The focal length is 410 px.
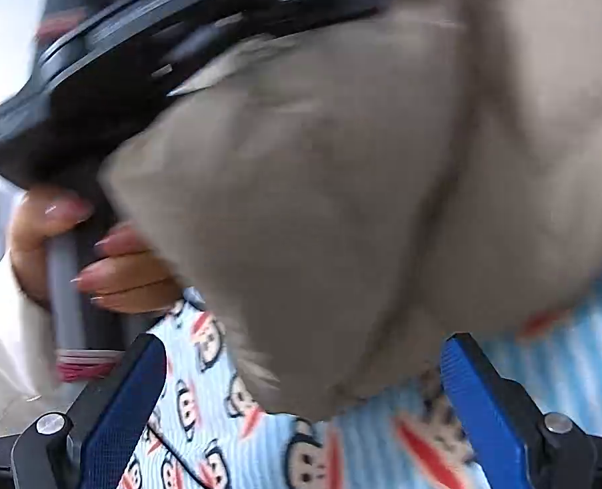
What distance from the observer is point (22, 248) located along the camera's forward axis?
6.46 inches

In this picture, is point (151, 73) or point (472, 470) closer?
point (151, 73)

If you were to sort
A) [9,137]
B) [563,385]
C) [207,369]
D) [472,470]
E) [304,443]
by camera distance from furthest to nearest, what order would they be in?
[207,369] > [304,443] > [472,470] > [563,385] > [9,137]

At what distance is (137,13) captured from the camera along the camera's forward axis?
4.27 inches

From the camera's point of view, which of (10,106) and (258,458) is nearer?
(10,106)

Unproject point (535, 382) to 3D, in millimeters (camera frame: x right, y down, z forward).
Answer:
(126, 75, 186)

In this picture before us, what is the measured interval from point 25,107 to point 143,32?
0.058m

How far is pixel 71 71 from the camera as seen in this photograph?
111 millimetres

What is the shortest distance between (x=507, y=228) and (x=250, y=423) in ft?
1.002

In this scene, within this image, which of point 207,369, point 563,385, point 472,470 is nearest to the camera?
point 563,385

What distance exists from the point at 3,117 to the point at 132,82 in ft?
0.185

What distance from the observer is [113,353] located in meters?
0.155

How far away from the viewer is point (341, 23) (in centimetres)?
14.2

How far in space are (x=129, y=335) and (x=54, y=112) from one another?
0.311 feet

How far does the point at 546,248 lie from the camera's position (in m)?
0.161

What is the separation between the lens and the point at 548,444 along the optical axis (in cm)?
6.4

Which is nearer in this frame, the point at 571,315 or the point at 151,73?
the point at 151,73

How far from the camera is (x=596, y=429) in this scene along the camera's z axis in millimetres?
153

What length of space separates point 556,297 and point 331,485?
213mm

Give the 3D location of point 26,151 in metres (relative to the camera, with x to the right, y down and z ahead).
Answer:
(-0.107, -0.035, 0.130)

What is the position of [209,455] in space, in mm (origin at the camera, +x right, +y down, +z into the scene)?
(-105, 243, 416)

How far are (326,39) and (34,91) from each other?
0.113 metres

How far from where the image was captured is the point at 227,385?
16.47 inches
